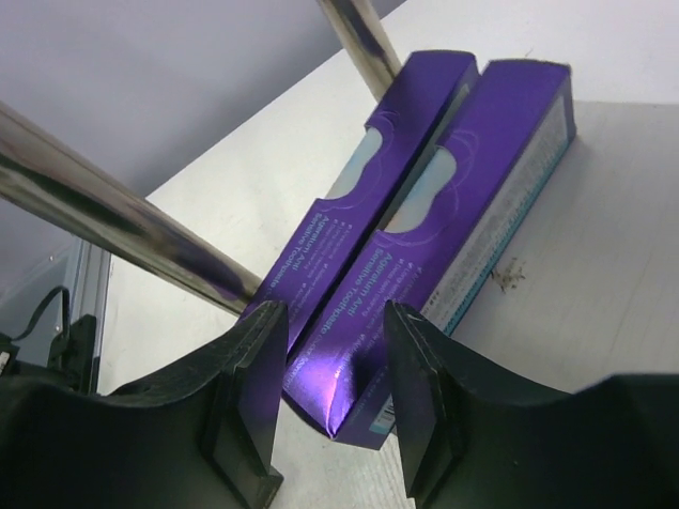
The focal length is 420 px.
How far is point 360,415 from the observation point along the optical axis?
6.49 inches

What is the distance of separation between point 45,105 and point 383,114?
0.46 metres

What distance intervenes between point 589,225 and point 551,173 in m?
0.03

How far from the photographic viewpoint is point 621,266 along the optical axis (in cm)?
17.9

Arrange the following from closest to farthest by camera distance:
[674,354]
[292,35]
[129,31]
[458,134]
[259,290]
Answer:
[674,354], [458,134], [259,290], [129,31], [292,35]

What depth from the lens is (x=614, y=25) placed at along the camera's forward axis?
315 mm

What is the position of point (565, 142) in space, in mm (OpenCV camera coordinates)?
(112, -55, 207)

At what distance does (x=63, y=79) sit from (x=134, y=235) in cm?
42.6

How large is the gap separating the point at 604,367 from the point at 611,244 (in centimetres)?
5.5

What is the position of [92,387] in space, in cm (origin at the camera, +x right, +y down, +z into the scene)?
(-25.6, 13.8, 43.2)

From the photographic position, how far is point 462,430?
6.4cm

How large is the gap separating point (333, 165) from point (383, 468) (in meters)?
0.26

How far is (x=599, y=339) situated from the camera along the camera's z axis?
0.17m

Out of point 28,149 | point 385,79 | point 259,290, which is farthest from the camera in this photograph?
point 385,79

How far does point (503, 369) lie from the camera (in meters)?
0.09

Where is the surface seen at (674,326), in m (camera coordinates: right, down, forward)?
(0.128, 0.028, 0.160)

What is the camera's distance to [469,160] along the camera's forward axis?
0.604 ft

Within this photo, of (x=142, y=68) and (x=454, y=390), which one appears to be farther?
(x=142, y=68)

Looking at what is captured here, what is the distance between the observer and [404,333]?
11.6cm

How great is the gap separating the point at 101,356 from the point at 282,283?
1.151 ft

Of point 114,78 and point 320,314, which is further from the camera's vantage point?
point 114,78

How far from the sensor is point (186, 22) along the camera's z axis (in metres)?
0.46

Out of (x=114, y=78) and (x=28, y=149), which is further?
(x=114, y=78)
